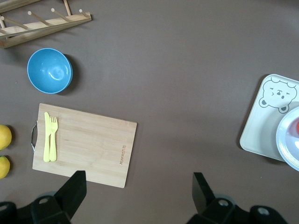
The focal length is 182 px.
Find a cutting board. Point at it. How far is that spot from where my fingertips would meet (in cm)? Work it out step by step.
Where the fingertips would meet: at (139, 182), depth ≈ 16.4 cm
Cutting board: at (93, 147), depth ≈ 61.4 cm
Ahead = object depth - fingertip depth = 61.4 - 16.4 = 45.0 cm
Right of the fingertips ≈ -18.4 cm
Down from the fingertips ≈ 5.1 cm
Total distance = sqrt(ahead^2 + right^2 + down^2) = sqrt(45.0^2 + (-18.4)^2 + 5.1^2) = 48.9 cm
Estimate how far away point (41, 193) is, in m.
0.66
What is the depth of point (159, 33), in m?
0.57
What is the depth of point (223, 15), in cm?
56.4
